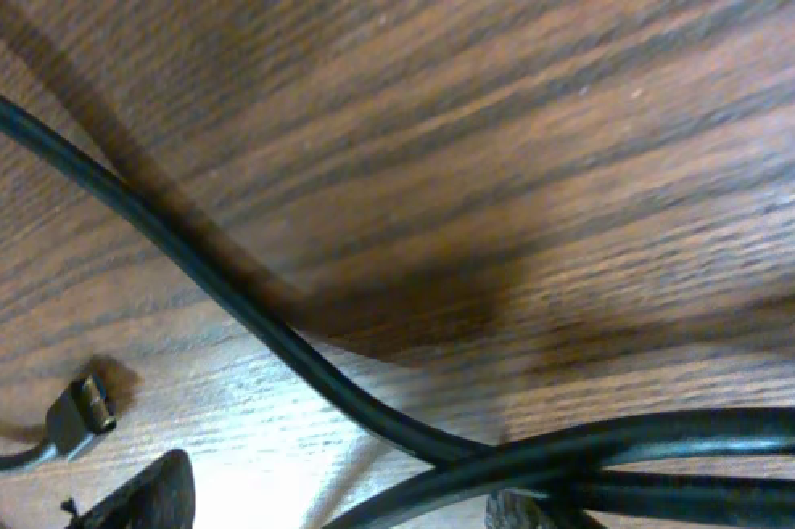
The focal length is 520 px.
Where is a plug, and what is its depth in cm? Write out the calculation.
Pixel: (81, 418)
Endpoints: (64, 391), (93, 443)
Size in the image = √((93 - 64)² + (443 - 391)²) = 60 px
Physical size ≈ 1.5 cm
Depth = focal length · physical size / size in the image = 520 · 1.5 / 60 = 13.0 cm
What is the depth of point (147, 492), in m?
0.07
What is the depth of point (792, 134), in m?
0.06
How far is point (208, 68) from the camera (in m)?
0.09
